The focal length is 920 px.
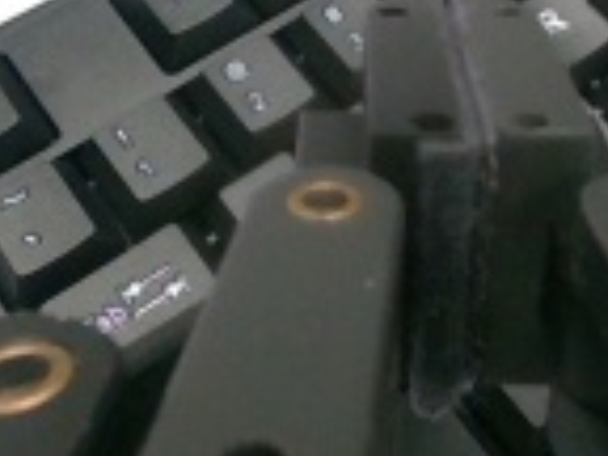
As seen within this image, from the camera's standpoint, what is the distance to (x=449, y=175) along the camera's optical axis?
0.08 meters

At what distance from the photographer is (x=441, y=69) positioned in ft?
0.31

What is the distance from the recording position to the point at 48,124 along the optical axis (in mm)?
141

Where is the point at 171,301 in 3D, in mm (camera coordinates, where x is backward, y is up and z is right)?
(-125, -10, -17)

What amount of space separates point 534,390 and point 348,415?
6.9cm

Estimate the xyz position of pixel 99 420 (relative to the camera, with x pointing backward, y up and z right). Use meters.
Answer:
(-0.063, -0.013, -0.013)

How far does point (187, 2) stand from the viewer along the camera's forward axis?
0.15 meters

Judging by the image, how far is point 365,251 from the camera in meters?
0.07

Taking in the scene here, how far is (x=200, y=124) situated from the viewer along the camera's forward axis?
5.54 inches

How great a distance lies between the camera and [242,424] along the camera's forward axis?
5.7 cm

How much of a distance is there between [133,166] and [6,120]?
20mm

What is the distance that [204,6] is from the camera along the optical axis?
0.477 ft

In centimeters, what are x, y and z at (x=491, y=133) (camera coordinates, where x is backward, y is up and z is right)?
(-8.3, 0.9, 1.7)

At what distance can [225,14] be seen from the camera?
0.480 feet

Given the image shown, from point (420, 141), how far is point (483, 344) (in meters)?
0.02
